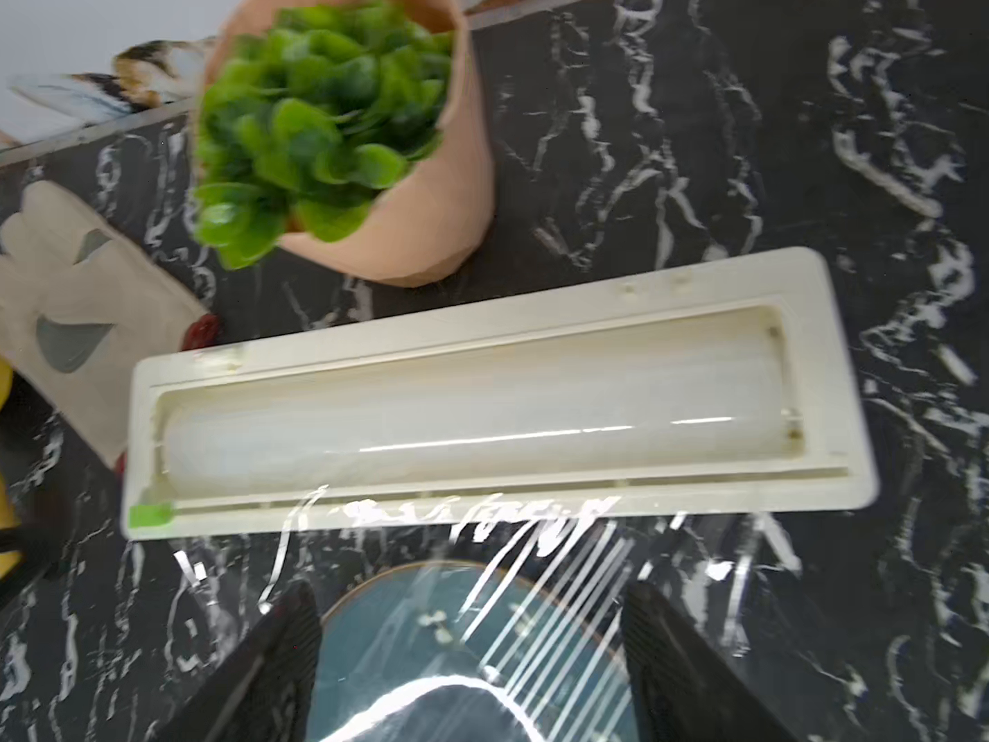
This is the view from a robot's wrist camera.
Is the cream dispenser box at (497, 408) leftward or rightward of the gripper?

right

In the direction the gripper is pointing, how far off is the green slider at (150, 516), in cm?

13.5 cm

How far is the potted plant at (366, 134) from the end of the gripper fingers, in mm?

156 mm

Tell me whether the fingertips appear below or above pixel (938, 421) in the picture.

below

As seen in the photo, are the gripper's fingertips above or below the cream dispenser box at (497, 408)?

below

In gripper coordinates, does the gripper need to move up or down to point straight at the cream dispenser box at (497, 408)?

down

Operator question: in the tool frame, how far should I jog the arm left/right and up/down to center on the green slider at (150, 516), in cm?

left by 18.8 cm and down by 11.8 cm

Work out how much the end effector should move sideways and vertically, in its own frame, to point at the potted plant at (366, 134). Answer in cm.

left by 4.2 cm and up by 7.4 cm

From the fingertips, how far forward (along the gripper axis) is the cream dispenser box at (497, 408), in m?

0.124 m

